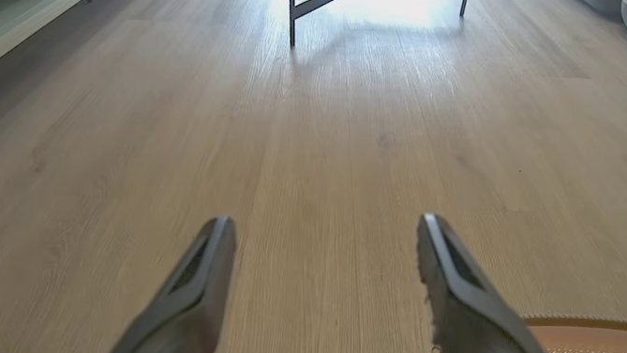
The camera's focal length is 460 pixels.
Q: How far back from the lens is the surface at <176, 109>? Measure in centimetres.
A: Its depth is about 113.4 cm.
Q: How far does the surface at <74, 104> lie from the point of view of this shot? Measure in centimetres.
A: I'd estimate 115.6 cm.
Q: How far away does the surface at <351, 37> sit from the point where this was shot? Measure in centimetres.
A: Its depth is about 150.0 cm.
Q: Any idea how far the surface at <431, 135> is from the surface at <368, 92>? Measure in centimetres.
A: About 24.2 cm, straight-line.
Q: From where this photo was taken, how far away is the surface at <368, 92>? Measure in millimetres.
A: It's about 1208 mm away.
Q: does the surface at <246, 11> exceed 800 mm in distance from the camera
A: yep
